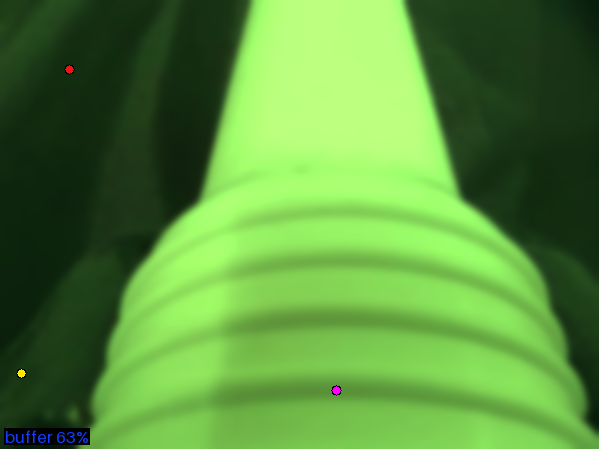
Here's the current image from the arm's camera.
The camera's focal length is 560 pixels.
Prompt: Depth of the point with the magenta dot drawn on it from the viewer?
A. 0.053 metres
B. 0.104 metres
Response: A

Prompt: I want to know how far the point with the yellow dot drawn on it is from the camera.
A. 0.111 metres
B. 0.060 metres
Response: B

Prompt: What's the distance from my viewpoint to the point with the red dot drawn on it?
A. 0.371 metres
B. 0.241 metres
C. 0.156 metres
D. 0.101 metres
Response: C

